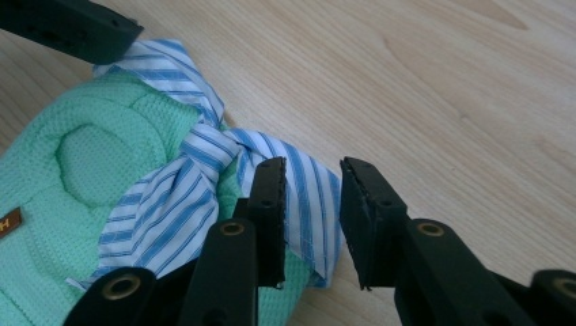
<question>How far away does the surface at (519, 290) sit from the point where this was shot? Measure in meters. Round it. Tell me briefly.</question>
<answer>Maybe 0.06 m.</answer>
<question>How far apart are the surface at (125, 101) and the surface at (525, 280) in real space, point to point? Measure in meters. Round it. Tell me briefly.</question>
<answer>Around 0.20 m, point to point.</answer>
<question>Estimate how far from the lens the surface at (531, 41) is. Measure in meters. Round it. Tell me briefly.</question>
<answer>Roughly 0.15 m.</answer>
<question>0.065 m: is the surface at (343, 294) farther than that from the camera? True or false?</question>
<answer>true</answer>
